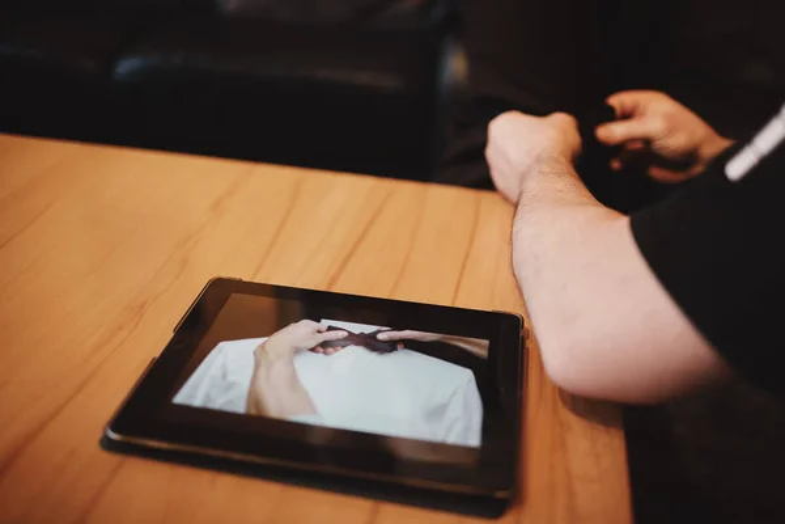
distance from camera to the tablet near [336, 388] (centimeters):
69
